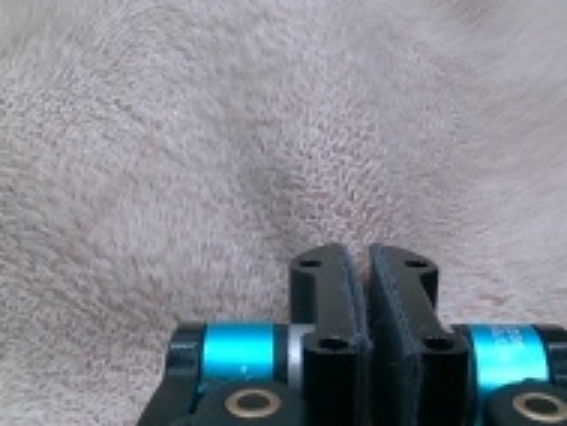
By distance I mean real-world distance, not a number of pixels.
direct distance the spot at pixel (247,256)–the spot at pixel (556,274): 79 mm
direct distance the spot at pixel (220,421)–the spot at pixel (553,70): 182 mm
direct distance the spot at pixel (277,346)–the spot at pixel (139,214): 87 mm
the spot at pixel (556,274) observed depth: 164 mm
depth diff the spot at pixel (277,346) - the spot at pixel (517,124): -111 mm
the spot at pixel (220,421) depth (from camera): 68 mm
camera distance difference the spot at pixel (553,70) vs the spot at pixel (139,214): 46 mm
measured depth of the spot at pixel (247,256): 160 mm
